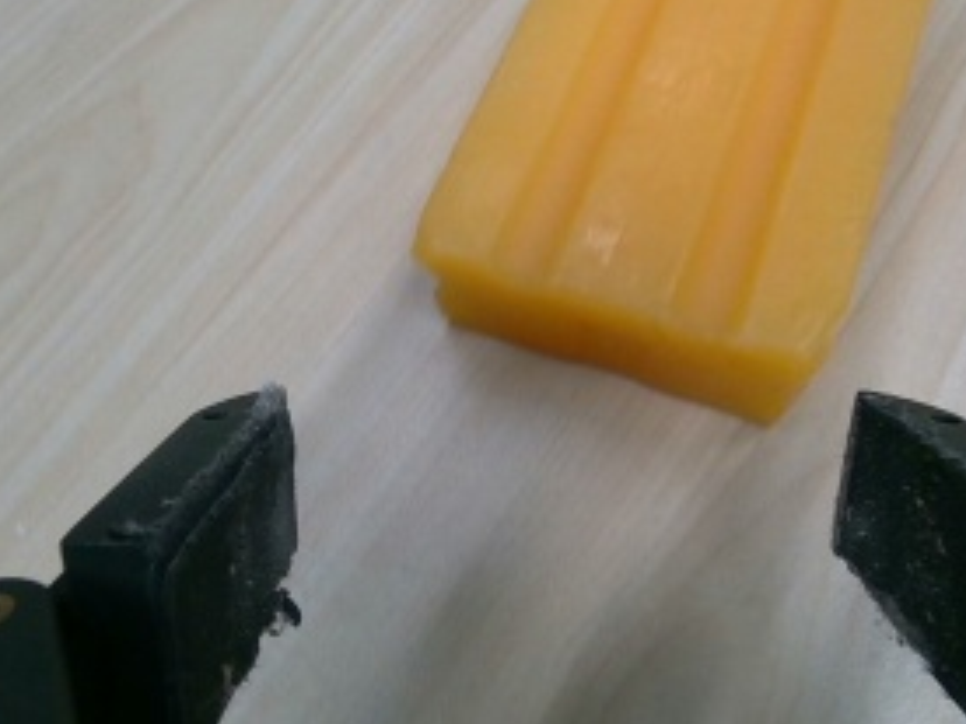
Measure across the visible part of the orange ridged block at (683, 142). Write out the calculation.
Physical span ~ 6.7 cm
Edges: (492, 82), (873, 203)
Span in the image = sqrt((873 - 492)**2 + (203 - 82)**2) = 400 px
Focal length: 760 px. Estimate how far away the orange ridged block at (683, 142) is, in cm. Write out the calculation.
Depth = focal length * physical span / span in the image = 760 * 6.7 / 400 = 12.7 cm
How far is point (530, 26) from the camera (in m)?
0.140
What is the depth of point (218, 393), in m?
0.156
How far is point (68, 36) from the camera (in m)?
0.200
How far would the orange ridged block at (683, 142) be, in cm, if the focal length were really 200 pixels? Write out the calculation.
Depth = focal length * physical span / span in the image = 200 * 6.7 / 400 = 3.4 cm
